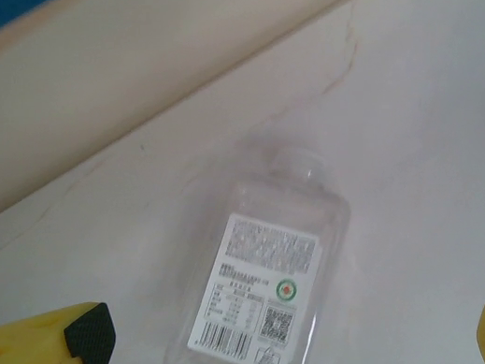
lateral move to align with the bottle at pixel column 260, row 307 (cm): 1.8 left
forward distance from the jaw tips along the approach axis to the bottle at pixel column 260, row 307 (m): 0.096
